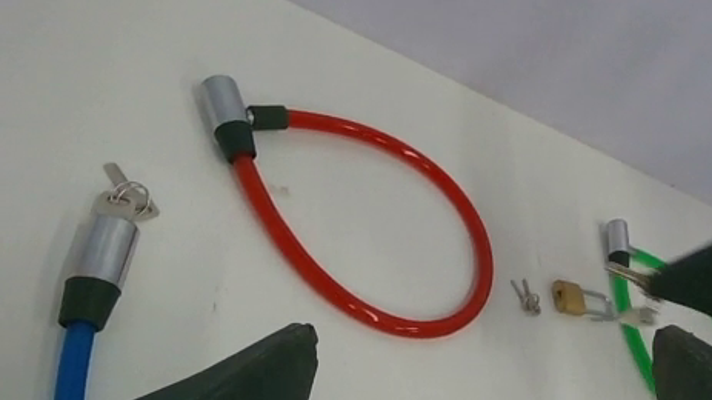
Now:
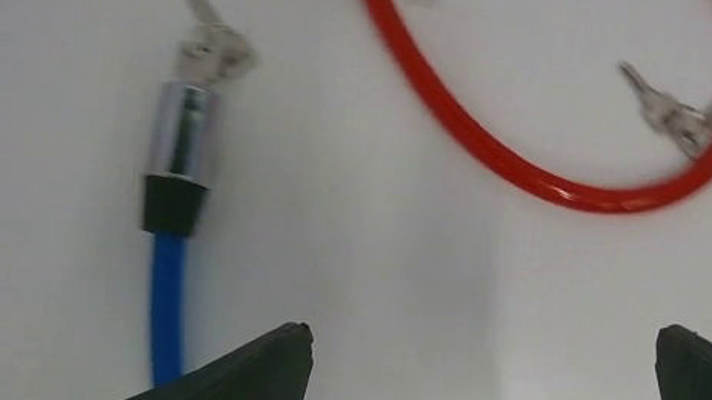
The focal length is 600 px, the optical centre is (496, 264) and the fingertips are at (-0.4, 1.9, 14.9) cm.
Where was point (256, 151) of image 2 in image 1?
[154, 274]
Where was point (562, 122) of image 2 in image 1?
[374, 277]
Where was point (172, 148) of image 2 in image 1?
[98, 258]
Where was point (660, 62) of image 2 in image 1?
[433, 252]
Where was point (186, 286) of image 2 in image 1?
[85, 374]
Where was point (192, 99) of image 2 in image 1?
[120, 225]
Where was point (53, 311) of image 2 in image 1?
out of view
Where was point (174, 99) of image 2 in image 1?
[104, 223]
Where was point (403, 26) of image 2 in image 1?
[272, 204]
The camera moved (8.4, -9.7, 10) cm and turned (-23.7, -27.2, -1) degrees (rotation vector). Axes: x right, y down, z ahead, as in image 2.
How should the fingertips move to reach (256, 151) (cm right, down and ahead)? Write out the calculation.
Match in image 1: (154, 274)
Lens distortion: small
Corrected for the turn = (154, 274) rotated by (23.7, 27.2, 1) degrees = (463, 21)
Parallax in x = 463 − 256 = 207 px
Pixels from centre = 463 − 496 = -33 px
Depth = (focal length × move right − pixels from centre × move ahead) ÷ parallax = (600 × 8.4 − (-33) × 10) ÷ 207 = (5040 − (-330)) ÷ 207 = 5370 ÷ 207 = 25.9 cm
Right of the camera = (x − centre x) × depth ÷ focal length = (256 − 496) × 25.9 ÷ 600 = -10.4 cm
Down from the camera = (y − centre y) × depth ÷ focal length = (151 − 264) × 25.9 ÷ 600 = -4.9 cm
From the fingertips = (right, down, depth) − fingertips = (-10.4, -4.9, 25.9) − (-0.4, 1.9, 14.9) = (-10.0, -6.8, 11.0) cm
If I closed now, would that point be between the fingertips? no
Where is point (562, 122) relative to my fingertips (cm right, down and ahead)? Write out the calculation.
Match in image 1: (374, 277)
Lens distortion: small
Corrected for the turn = (374, 277) rotated by (23.7, 27.2, 1) degrees = (673, 9)
Parallax in y = 9 − 122 = -113 px
Pixels from centre = 9 − 264 = -255 px
Depth = (focal length × move down − pixels from centre × move ahead) ÷ parallax = (600 × (-9.7) − (-255) × 10) ÷ (-113) = (-5820 − (-2550)) ÷ (-113) = -3270 ÷ (-113) = 28.9 cm
Right of the camera = (x − centre x) × depth ÷ focal length = (562 − 496) × 28.9 ÷ 600 = 3.2 cm
Down from the camera = (y − centre y) × depth ÷ focal length = (122 − 264) × 28.9 ÷ 600 = -6.8 cm
From the fingertips = (right, down, depth) − fingertips = (3.2, -6.8, 28.9) − (-0.4, 1.9, 14.9) = (3.6, -8.7, 14.0) cm
If I closed now, would that point be between the fingertips? no
